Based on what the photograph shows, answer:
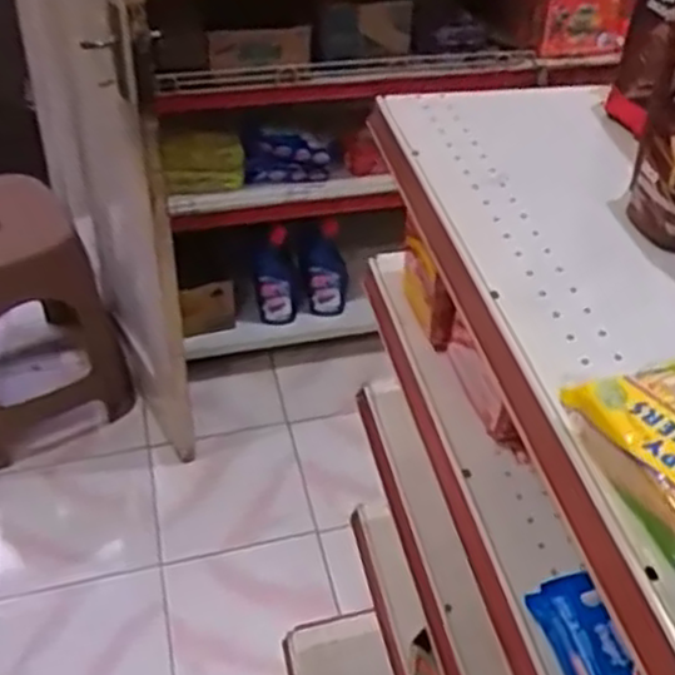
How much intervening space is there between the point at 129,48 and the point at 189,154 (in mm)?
499

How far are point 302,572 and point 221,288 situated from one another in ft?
1.927

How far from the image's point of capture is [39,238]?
1683mm

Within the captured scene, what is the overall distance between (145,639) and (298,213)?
846 millimetres

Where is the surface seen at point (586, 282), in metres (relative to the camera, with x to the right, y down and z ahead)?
(0.290, -0.064, 1.042)

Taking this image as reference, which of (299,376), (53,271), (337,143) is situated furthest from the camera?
(299,376)

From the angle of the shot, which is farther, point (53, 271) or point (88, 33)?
point (53, 271)

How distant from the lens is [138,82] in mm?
1350

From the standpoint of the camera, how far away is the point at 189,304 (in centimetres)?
190.5

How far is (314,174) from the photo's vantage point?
189.2 centimetres

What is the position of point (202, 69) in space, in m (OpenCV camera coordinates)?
(-0.250, -0.496, 1.671)

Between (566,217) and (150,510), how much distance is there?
110.8 centimetres

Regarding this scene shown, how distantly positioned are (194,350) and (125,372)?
0.148m

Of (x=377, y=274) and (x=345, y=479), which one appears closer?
(x=377, y=274)

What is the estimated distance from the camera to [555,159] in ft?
3.059

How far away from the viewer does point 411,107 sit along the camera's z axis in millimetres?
879

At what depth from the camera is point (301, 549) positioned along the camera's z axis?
5.650 ft

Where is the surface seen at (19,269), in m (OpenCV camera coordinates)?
(-0.556, -0.121, 1.643)

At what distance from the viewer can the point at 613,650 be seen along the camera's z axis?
2.064 ft

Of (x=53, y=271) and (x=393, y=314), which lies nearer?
(x=393, y=314)

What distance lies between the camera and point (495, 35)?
1909mm

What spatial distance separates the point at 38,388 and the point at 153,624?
51.4 centimetres

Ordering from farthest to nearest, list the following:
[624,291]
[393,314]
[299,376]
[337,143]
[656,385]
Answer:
1. [299,376]
2. [337,143]
3. [624,291]
4. [393,314]
5. [656,385]
